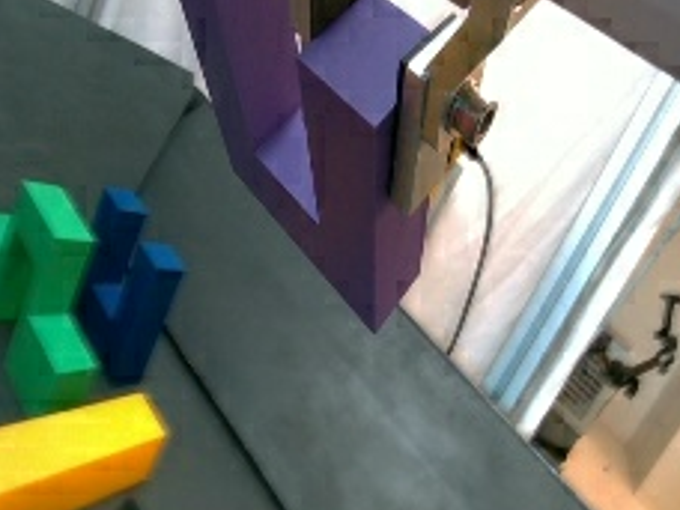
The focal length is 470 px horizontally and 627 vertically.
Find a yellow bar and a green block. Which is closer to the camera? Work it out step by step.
Yellow bar: at (28, 475), depth: about 27.6 cm
Green block: at (52, 365), depth: about 33.4 cm
Comparison: 27.6 < 33.4
Closer: yellow bar
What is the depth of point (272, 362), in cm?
49.1
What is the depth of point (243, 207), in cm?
58.8
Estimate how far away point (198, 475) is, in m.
0.404
